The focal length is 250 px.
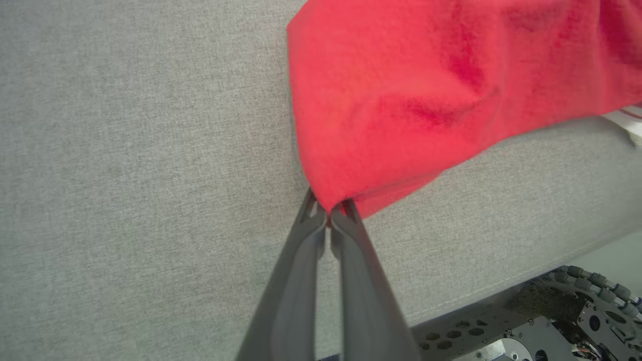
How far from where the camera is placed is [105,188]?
0.487ft

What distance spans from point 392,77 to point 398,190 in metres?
0.077

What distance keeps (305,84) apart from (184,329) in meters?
0.171

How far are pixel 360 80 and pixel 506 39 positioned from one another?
109 mm

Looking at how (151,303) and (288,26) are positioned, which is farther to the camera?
(288,26)

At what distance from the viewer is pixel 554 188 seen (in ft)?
0.627

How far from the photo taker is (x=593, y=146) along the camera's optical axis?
0.653ft

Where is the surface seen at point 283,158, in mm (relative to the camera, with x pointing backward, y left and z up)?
(-164, 25, 9)

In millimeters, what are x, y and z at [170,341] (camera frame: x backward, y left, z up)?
(-145, 92, -104)

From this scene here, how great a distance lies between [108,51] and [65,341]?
189 millimetres

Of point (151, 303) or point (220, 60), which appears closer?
point (151, 303)

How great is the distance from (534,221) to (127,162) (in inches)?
11.69

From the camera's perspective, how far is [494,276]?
179 millimetres

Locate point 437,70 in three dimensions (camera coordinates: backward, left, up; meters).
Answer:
(-0.169, -0.081, 0.071)

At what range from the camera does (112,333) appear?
14.0cm

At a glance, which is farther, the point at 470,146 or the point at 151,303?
the point at 470,146

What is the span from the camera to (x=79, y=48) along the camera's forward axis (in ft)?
0.532

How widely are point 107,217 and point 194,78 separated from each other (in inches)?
4.13

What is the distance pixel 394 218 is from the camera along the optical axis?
0.169 metres

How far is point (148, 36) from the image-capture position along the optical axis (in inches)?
6.65

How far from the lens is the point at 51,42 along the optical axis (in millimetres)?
161
